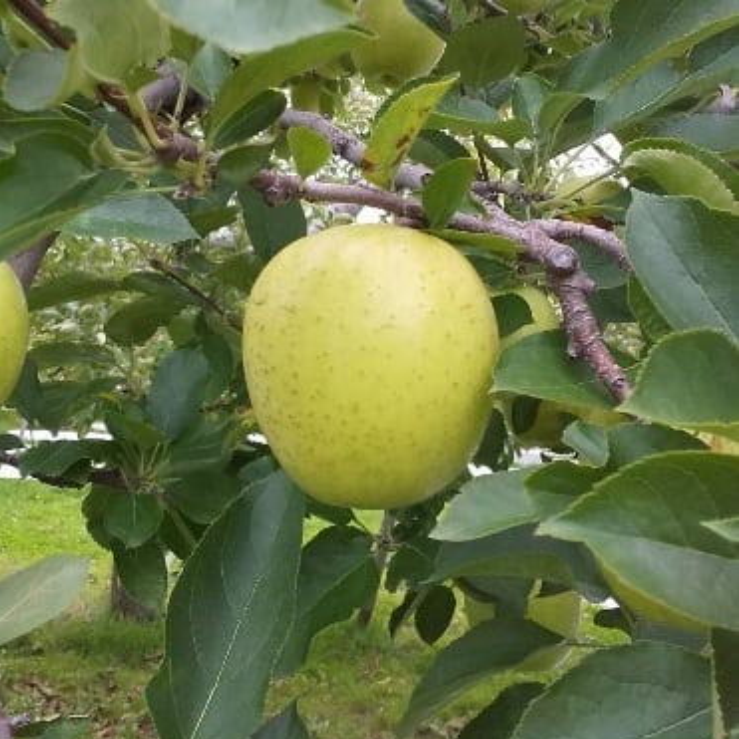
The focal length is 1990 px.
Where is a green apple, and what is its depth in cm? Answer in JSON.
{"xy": [371, 363], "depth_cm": 58.0}
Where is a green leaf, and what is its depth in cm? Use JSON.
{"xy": [16, 206], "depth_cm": 53.5}
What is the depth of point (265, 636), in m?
0.64
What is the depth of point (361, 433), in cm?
59.0
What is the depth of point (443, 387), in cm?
58.7
